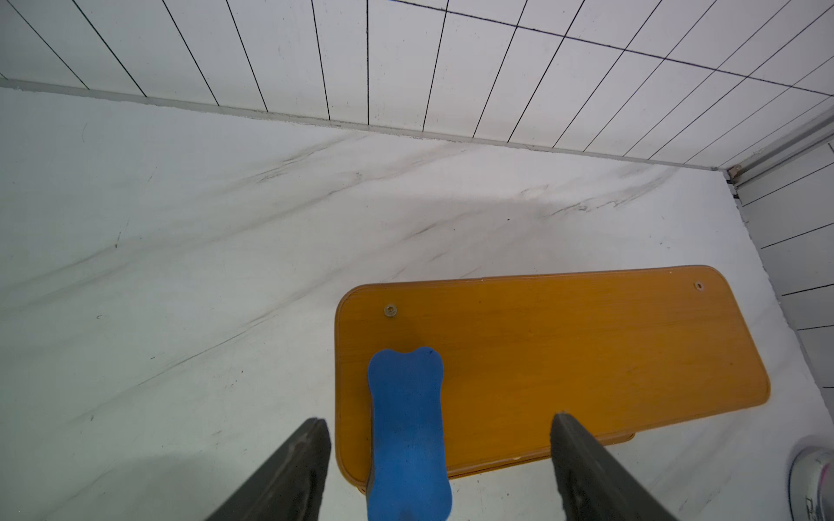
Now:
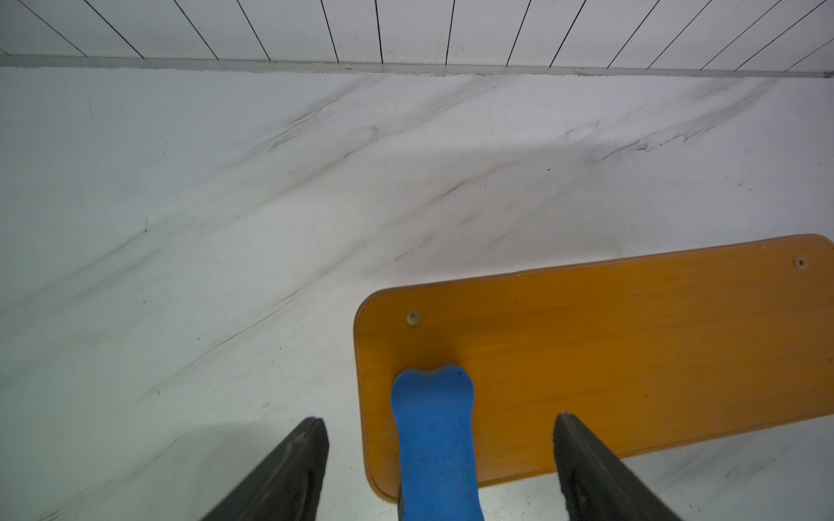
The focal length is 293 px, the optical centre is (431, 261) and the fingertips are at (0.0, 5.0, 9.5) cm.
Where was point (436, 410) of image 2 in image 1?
[410, 383]
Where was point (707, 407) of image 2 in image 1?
[641, 400]
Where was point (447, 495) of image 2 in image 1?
[416, 464]
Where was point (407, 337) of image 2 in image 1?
[384, 327]
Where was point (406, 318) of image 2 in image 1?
[384, 310]
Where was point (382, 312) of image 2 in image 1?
[363, 304]
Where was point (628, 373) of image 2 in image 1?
[575, 368]
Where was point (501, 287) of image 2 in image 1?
[468, 289]
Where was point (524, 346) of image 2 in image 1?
[487, 340]
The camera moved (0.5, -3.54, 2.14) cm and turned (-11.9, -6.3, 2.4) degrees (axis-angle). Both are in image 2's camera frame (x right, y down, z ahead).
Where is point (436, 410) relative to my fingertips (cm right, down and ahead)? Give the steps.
Same point in image 1: (410, 383)
Lens distortion: small
Without the rotation = (410, 383) rotated by (11.9, 6.3, -2.4) degrees = (446, 316)
Parallax in y = 316 − 410 = -94 px
Pixels from centre = 316 − 261 = 55 px
Depth = (focal length × move down − pixels from centre × move ahead) ÷ parallax = (293 × (-3.54) − 55 × 2.14) ÷ (-94) = (-1037.22 − 117.7) ÷ (-94) = -1154.92 ÷ (-94) = 12.3 cm
Right of the camera ≈ 0.2 cm
Down from the camera ≈ 5.8 cm
From the fingertips = (right, down, depth) − fingertips = (0.2, 5.8, 12.3) − (0.0, 5.0, 9.5) = (0.2, 0.8, 2.8) cm
Is that point where the fingertips would close? no
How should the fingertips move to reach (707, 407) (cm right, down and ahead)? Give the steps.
Same point in image 1: (641, 400)
Lens distortion: small
Without the rotation = (641, 400) rotated by (11.9, 6.3, -2.4) degrees = (681, 330)
Parallax in y = 330 − 407 = -77 px
Pixels from centre = 330 − 261 = 69 px
Depth = (focal length × move down − pixels from centre × move ahead) ÷ parallax = (293 × (-3.54) − 69 × 2.14) ÷ (-77) = (-1037.22 − 147.66) ÷ (-77) = -1184.88 ÷ (-77) = 15.4 cm
Right of the camera ≈ 14.5 cm
Down from the camera ≈ 7.2 cm
From the fingertips = (right, down, depth) − fingertips = (14.5, 7.2, 15.4) − (0.0, 5.0, 9.5) = (14.5, 2.2, 5.9) cm
Is that point where the fingertips would close? no
